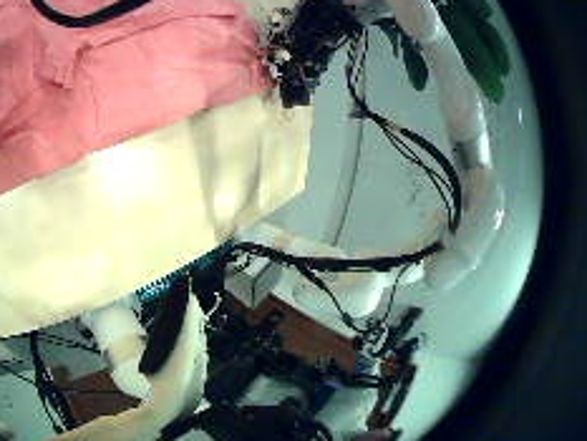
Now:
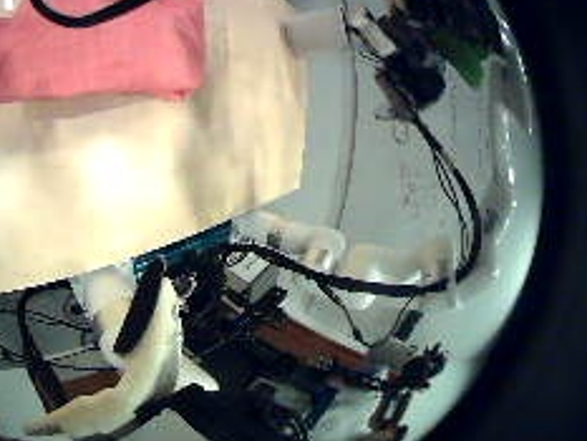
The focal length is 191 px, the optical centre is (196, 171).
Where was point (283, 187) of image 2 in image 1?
[287, 194]
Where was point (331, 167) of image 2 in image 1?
[336, 162]
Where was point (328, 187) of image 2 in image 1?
[333, 182]
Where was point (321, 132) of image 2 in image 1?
[326, 125]
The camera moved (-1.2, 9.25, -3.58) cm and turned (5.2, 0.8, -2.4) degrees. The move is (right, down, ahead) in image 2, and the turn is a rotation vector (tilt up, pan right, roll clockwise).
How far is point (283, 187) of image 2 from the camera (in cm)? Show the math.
In image 1: (287, 194)
Lens distortion: small
Without the rotation = (287, 194) rotated by (-5.2, -0.8, 2.4) degrees = (284, 215)
Shift in y = 215 - 187 = 28 px
Pixels from centre = 215 - 171 = 44 px
Depth = (focal length × move down - pixels from centre × move ahead) / shift = (191 × 9.25 - 44 × (-3.58)) / 28 = (1766.75 - (-157.52)) / 28 = 1924.27 / 28 = 68.7 cm
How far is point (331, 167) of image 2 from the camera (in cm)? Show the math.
In image 1: (336, 162)
Lens distortion: too large to triangulate
Depth ≈ 104.3 cm
